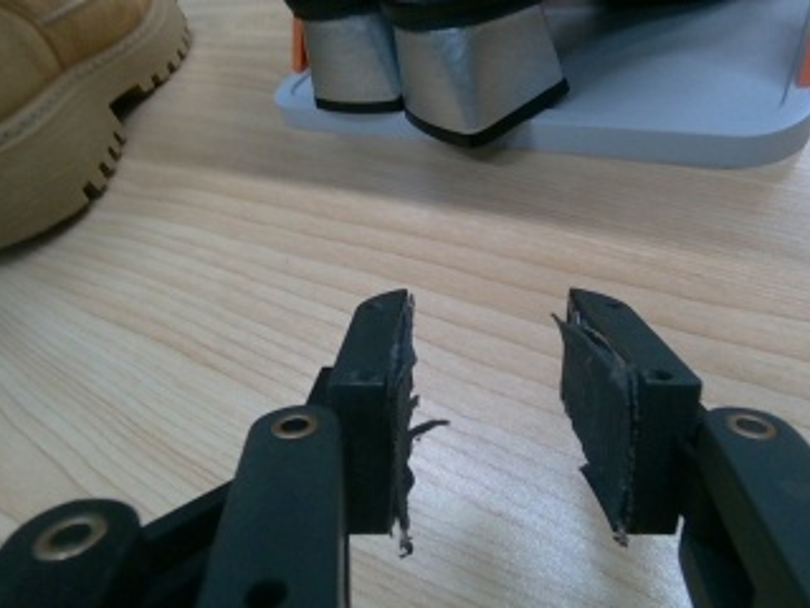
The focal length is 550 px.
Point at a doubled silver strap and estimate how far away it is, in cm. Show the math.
Position in the image: (482, 69)
Endpoints: (404, 86), (557, 60)
Span in pixels = √((557 - 404)² + (86 - 60)²) = 155 px
Physical span ≈ 5.7 cm
Distance from the camera = focal length × physical span / span in pixels = 550 × 5.7 / 155 = 20.2 cm
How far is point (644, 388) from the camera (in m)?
0.07
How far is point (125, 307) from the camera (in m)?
0.22
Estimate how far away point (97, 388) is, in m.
0.19
